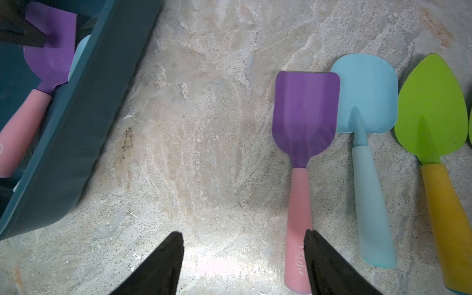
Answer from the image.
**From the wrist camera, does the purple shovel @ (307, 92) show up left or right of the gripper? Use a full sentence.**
Compared with the jaws, the purple shovel @ (307, 92) is off to the right.

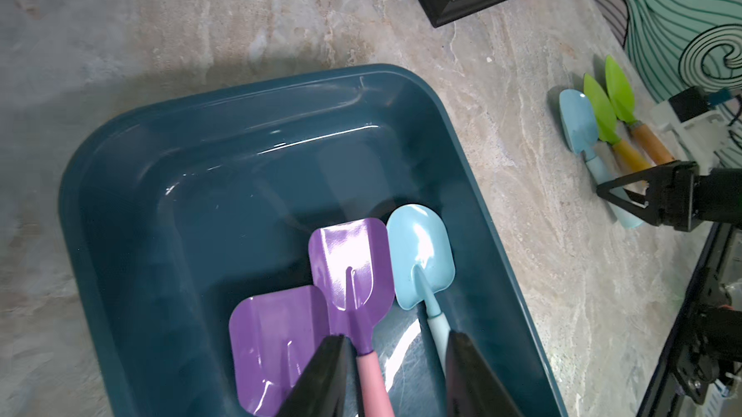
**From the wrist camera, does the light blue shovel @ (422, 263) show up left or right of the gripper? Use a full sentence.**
Compared with the jaws, the light blue shovel @ (422, 263) is off to the right.

